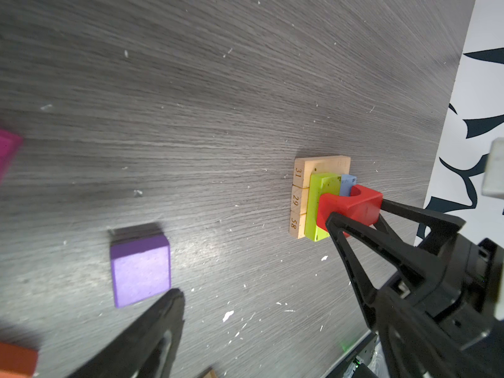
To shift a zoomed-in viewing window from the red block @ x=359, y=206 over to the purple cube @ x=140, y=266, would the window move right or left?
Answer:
left
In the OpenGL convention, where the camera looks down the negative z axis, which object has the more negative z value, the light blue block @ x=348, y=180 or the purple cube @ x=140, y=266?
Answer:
the light blue block
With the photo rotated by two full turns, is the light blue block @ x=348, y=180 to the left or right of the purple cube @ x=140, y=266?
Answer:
right
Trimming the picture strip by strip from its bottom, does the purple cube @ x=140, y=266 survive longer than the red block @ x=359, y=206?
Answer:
no
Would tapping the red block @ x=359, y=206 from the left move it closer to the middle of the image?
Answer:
no
